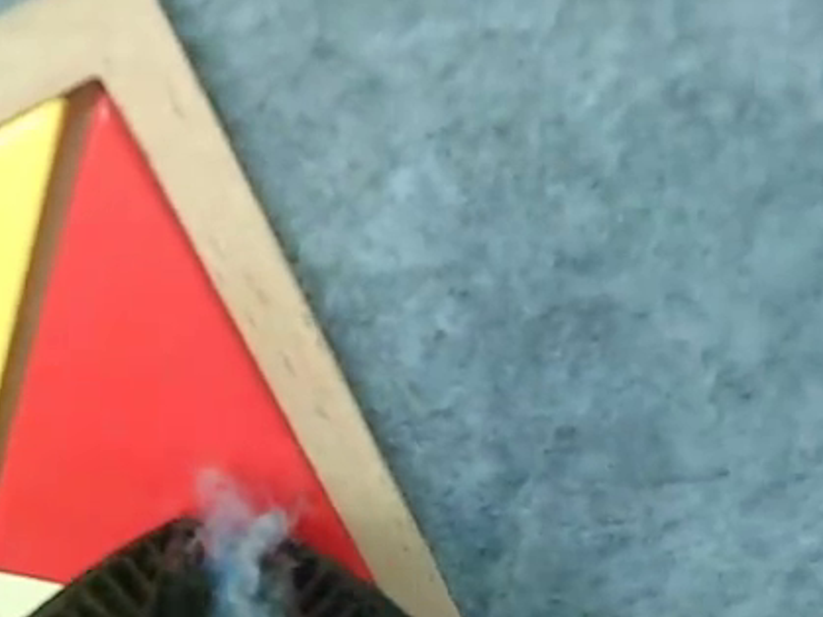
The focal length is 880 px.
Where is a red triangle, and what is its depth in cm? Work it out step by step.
Position in the image: (144, 395)
Edges: (3, 463), (237, 336)
Size in pixels = sqrt((237 - 3)^2 + (463 - 336)^2) = 266 px
Real size ≈ 3.7 cm
Distance = focal length * real size / size in pixels = 880 * 3.7 / 266 = 12.2 cm
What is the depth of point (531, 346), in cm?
12.9
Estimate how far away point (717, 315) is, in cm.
13.0
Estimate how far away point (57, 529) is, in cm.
12.8
